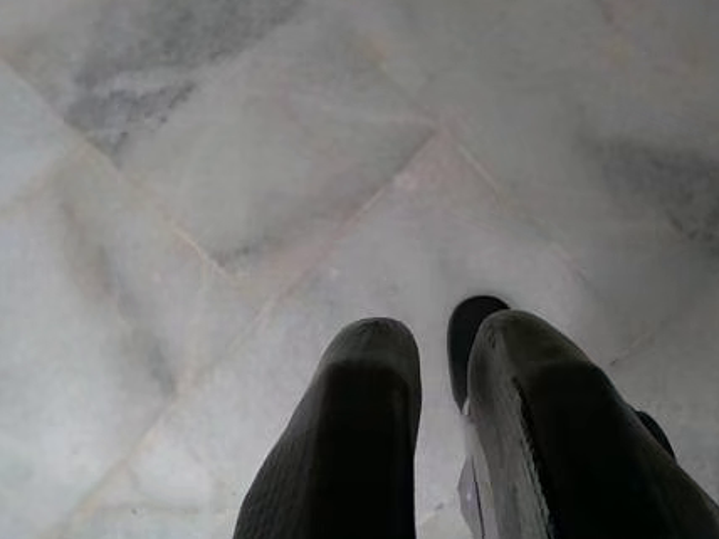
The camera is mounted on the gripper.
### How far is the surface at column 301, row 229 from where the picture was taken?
Approx. 0.675m.

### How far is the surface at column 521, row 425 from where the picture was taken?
Approx. 0.069m.

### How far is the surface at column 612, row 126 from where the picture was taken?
Approx. 0.639m.

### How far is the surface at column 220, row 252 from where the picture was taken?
Approx. 0.685m.

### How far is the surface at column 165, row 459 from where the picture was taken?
Approx. 0.692m.

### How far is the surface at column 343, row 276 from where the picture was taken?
Approx. 0.669m.

